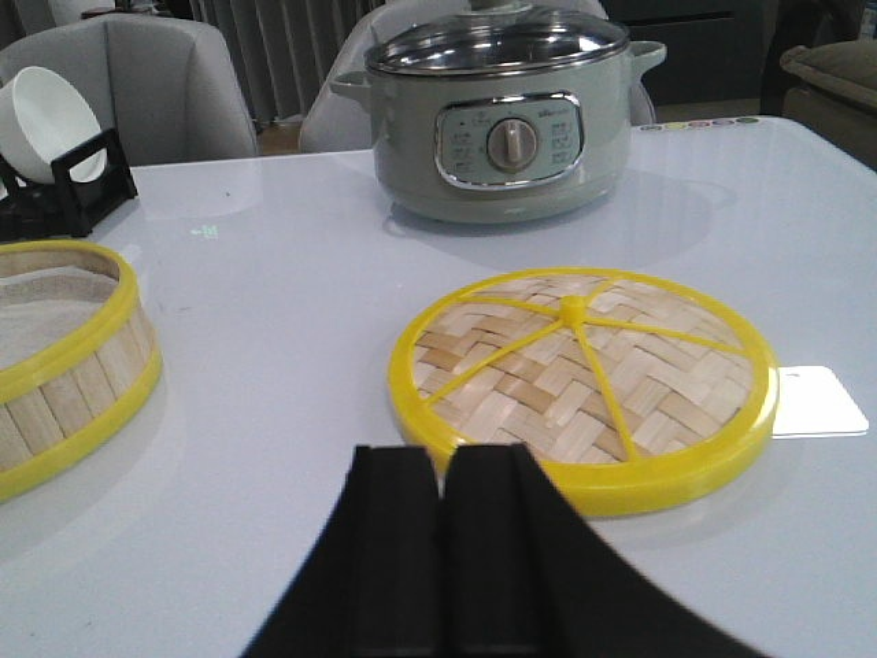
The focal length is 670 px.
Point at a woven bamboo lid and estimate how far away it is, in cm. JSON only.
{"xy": [635, 384], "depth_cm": 35.0}
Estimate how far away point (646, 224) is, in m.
0.591
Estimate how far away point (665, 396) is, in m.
0.344
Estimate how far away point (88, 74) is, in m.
0.995
